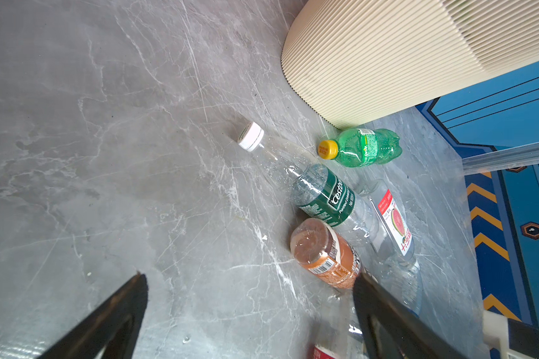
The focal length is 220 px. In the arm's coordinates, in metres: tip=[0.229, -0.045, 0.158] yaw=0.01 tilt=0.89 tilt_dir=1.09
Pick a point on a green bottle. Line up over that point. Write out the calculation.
Green bottle: at (362, 147)
Where the gripper would land: (173, 257)
Gap right in the picture ~ 0.273 m
Gap up in the picture ~ 0.146 m
Picture right, in the arm's axes = (cos(yaw), sin(yaw)) = (cos(0.01), sin(0.01)) = (1.000, 0.010)
Picture up, in the arm's axes = (-sin(yaw), cos(yaw)) = (-0.010, 1.000)
Move = gap right * picture right + gap up * picture up = 0.273 * (1.000, 0.010) + 0.146 * (-0.010, 1.000) = (0.272, 0.149) m
Goal = tip + move = (0.229, -0.045) + (0.272, 0.149) = (0.501, 0.104) m
Length of the move = sqrt(0.272**2 + 0.149**2) = 0.310 m
Lined up before the move (within 0.02 m)? 0.310 >= 0.02, so no
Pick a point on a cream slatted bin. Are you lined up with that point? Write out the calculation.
Cream slatted bin: at (389, 42)
Where the gripper would land: (173, 257)
Gap right in the picture ~ 0.189 m
Gap up in the picture ~ 0.219 m
Picture right, in the arm's axes = (cos(yaw), sin(yaw)) = (cos(0.01), sin(0.01)) = (1.000, 0.010)
Picture up, in the arm's axes = (-sin(yaw), cos(yaw)) = (-0.010, 1.000)
Move = gap right * picture right + gap up * picture up = 0.189 * (1.000, 0.010) + 0.219 * (-0.010, 1.000) = (0.187, 0.221) m
Goal = tip + move = (0.229, -0.045) + (0.187, 0.221) = (0.416, 0.176) m
Length of the move = sqrt(0.187**2 + 0.221**2) = 0.289 m
Lined up (within 0.02 m)? 0.289 >= 0.02, so no
